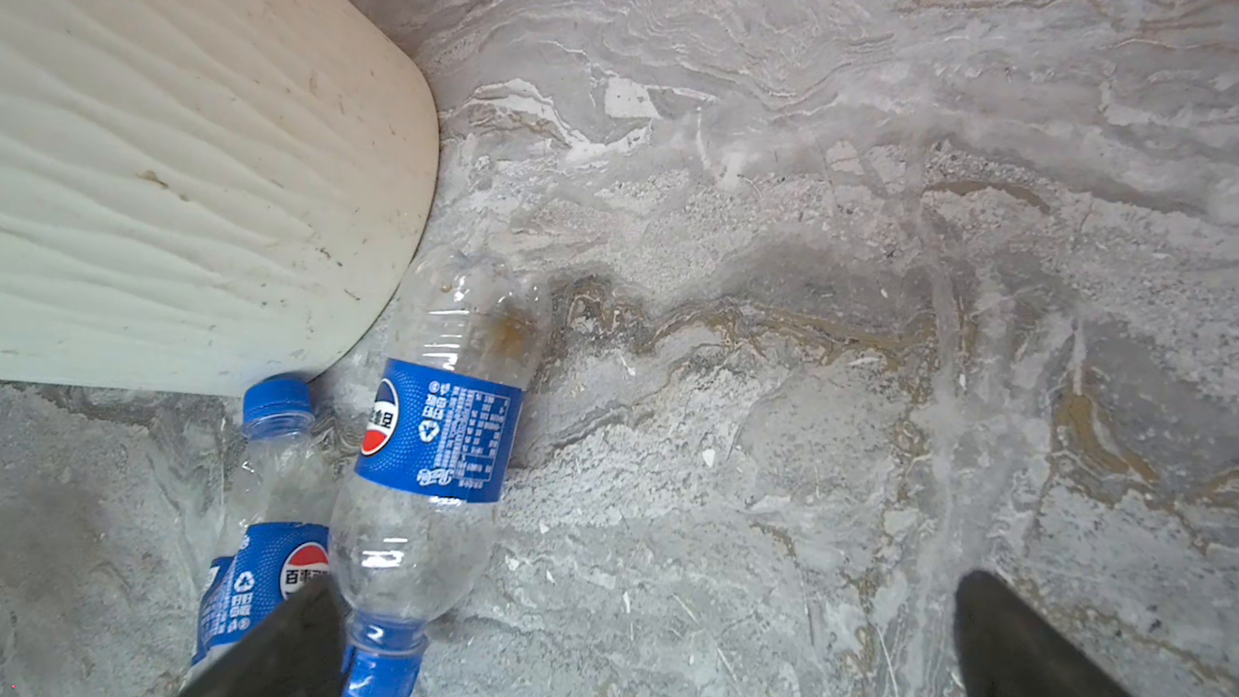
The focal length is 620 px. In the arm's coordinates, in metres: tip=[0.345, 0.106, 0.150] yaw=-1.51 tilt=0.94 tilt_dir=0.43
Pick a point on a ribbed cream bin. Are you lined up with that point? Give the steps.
Ribbed cream bin: at (121, 191)
Where the gripper would land if lowered straight down: (817, 563)
Offset right in the picture: about -0.199 m
Offset up in the picture: about 0.112 m
Picture right, in the arm's axes = (cos(yaw), sin(yaw)) = (cos(-1.51), sin(-1.51)) = (0.061, -0.998)
Picture up, in the arm's axes = (-sin(yaw), cos(yaw)) = (0.998, 0.061)
Move = offset right * picture right + offset up * picture up = -0.199 * (0.061, -0.998) + 0.112 * (0.998, 0.061) = (0.100, 0.205) m
Goal = tip + move = (0.345, 0.106) + (0.100, 0.205) = (0.445, 0.311) m
Length of the move = sqrt(0.100^2 + 0.205^2) = 0.228 m
Lined up (within 0.02 m)? 0.228 >= 0.02, so no
